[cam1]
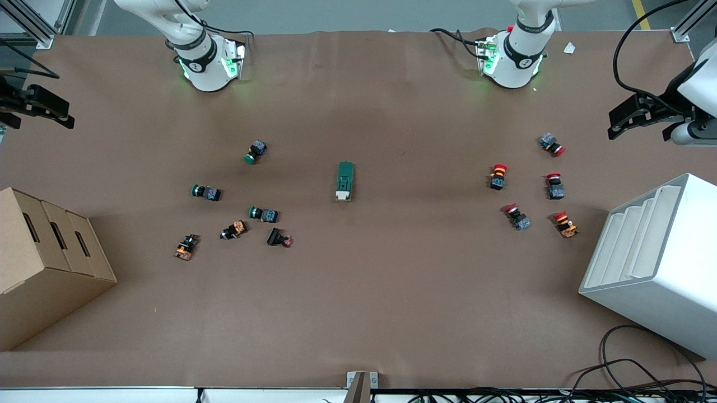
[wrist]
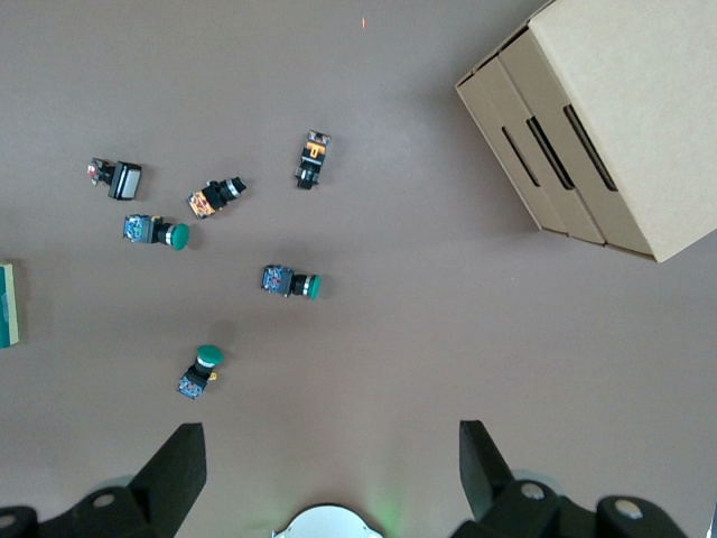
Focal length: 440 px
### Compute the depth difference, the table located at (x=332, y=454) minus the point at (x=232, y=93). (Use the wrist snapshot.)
12.1 cm

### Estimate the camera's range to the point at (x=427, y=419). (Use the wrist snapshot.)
69.5 cm

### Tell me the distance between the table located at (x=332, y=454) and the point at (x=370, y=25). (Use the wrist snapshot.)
64.1 cm

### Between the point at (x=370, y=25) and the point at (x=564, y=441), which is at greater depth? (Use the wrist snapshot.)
The point at (x=564, y=441)

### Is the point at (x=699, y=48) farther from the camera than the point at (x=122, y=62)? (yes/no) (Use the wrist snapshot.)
No

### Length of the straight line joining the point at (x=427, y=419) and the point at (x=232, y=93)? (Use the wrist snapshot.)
56.6 cm

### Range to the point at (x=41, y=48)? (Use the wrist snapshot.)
56.2 cm

